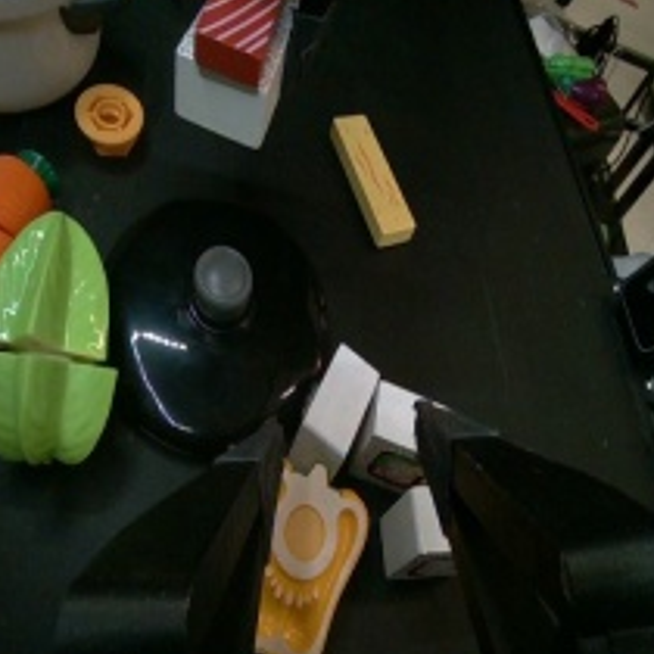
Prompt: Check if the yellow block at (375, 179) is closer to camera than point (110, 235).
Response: No

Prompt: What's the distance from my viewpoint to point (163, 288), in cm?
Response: 23 cm

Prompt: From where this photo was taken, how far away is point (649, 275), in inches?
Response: 13 in

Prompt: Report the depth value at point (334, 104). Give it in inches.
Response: 14 in

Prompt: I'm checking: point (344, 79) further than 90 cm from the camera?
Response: No

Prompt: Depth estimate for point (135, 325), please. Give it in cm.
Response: 22 cm

